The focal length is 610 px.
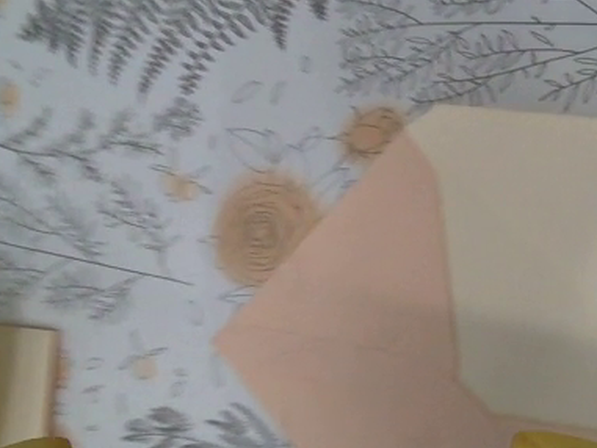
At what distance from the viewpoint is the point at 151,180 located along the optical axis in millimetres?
260

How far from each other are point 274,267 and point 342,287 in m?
0.028

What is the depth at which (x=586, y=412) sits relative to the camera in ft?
0.632

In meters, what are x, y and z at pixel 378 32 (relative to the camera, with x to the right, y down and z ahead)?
(0.030, -0.071, 0.228)

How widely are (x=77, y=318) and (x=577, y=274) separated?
0.202 meters

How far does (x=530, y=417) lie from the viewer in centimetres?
19.8

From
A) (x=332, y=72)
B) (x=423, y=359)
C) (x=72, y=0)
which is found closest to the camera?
(x=423, y=359)

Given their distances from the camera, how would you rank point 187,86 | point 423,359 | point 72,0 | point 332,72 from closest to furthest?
point 423,359 < point 332,72 < point 187,86 < point 72,0

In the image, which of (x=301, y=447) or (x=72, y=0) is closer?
(x=301, y=447)

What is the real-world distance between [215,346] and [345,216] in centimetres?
7.3

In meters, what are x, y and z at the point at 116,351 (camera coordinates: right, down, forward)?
(-0.078, 0.055, 0.259)

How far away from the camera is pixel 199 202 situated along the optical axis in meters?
0.250

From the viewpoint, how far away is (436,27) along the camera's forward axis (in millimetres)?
221

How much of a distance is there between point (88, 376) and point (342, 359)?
116 millimetres

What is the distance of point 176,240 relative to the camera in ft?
0.829

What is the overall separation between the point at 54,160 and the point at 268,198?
0.111 m

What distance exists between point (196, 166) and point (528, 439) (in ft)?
0.619

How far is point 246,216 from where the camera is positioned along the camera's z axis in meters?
0.242

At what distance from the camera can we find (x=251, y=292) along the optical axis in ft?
0.782

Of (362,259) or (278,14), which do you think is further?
(278,14)

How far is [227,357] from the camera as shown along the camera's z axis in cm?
23.9

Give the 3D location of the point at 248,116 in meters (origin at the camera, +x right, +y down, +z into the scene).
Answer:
(-0.020, -0.043, 0.245)

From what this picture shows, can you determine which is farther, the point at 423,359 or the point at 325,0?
the point at 325,0
